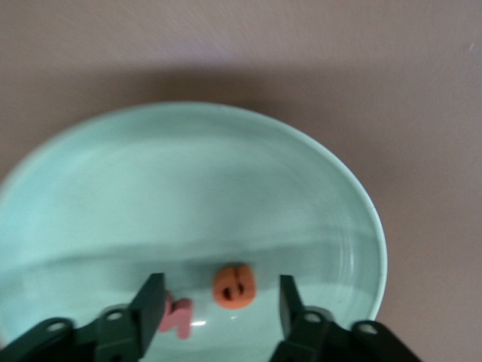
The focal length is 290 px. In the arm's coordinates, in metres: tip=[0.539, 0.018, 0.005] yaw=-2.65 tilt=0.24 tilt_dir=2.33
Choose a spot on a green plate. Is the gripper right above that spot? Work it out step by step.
Green plate: pixel (183, 190)
Spot straight below the gripper: (223, 286)
Error right in the image ≈ -0.019 m
Error up in the image ≈ 0.058 m
Image right, in the arm's axes = (cos(yaw), sin(yaw)) = (cos(-2.65), sin(-2.65)) = (-0.882, -0.472)
Image up, in the arm's axes = (-sin(yaw), cos(yaw)) = (0.472, -0.882)
Move = error right × image right + error up × image up = -0.019 × (-0.882, -0.472) + 0.058 × (0.472, -0.882) = (0.044, -0.042) m
Goal = tip + move = (0.539, 0.018) + (0.044, -0.042) = (0.583, -0.024) m
Length of the move = √(0.044² + (-0.042)²) = 0.061 m
Lined up (within 0.02 m)? 0.061 ≥ 0.02, so no
